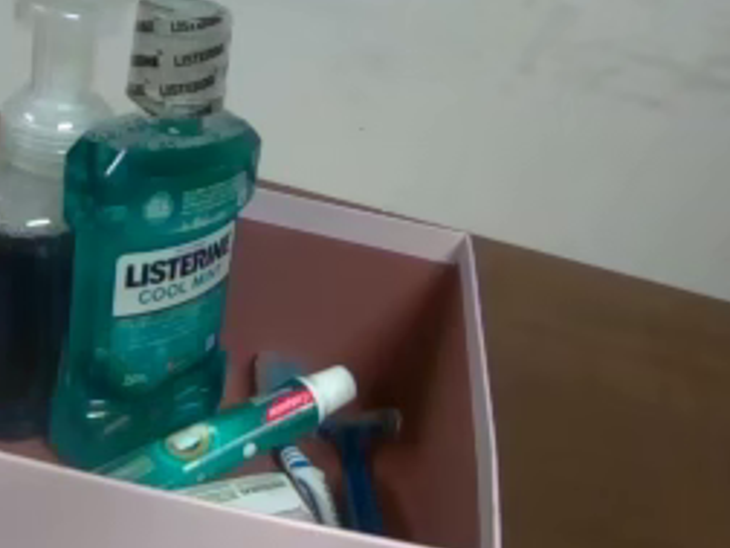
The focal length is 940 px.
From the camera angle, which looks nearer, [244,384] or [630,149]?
[244,384]

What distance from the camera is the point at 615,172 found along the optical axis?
60.6cm

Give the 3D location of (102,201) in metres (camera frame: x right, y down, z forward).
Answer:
(-0.085, -0.023, 0.299)

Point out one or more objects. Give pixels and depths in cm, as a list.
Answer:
- toothpaste tube (250,430): 36.4 cm
- pump bottle (21,242): 31.9 cm
- blue razor (363,459): 39.5 cm
- green mouthwash bottle (152,274): 31.7 cm

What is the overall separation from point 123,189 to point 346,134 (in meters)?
0.338

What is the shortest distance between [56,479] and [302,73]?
42.7 centimetres

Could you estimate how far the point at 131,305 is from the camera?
12.60 inches

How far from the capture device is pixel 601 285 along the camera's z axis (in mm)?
611

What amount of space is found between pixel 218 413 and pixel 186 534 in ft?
0.473

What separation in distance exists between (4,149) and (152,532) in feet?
0.541

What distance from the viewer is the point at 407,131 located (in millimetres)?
616

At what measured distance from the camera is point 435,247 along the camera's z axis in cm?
39.8

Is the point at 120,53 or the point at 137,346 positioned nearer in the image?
the point at 137,346

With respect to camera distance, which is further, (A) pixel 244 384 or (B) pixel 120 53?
(B) pixel 120 53

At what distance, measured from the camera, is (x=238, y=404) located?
0.375 m

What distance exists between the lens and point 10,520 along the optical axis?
9.08 inches

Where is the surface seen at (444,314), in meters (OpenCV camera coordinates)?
(0.032, 0.017, 0.394)

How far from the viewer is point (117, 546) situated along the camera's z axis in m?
0.232
